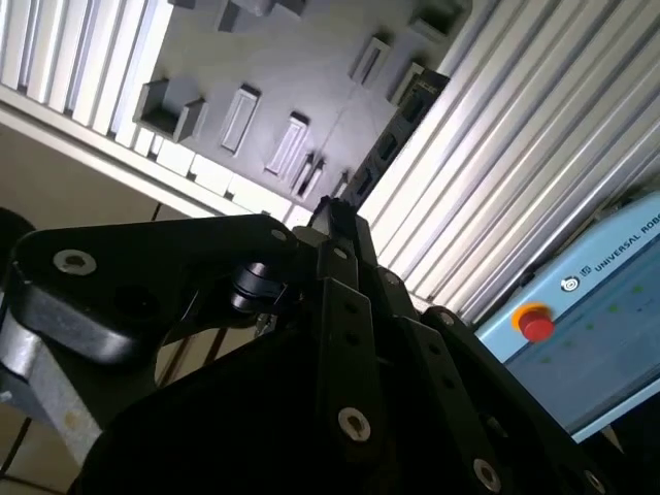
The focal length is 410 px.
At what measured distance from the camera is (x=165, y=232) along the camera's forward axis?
0.088 m

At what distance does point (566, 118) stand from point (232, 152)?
294 mm

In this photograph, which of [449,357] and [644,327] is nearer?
[449,357]

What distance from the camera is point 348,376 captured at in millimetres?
71

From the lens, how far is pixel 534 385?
17.67 inches

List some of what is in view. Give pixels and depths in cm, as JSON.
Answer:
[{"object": "pale blue teach pendant", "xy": [598, 330], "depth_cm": 41.2}, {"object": "red button", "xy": [535, 325], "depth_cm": 38.0}]

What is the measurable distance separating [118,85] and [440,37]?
0.272m

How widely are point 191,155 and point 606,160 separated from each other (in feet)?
1.248

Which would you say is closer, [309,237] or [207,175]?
[309,237]

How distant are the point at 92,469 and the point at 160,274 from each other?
0.036 m

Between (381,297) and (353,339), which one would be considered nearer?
(353,339)

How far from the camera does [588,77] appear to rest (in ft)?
1.101

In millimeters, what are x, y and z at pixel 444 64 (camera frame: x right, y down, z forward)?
(96, -151, 336)

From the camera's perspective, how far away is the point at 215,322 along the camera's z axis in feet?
0.334

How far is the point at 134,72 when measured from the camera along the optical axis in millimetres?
348

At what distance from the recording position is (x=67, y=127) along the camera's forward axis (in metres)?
0.372

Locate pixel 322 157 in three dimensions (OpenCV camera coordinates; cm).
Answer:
(-0.6, -8.0, 36.7)

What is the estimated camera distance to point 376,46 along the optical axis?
12.06 inches
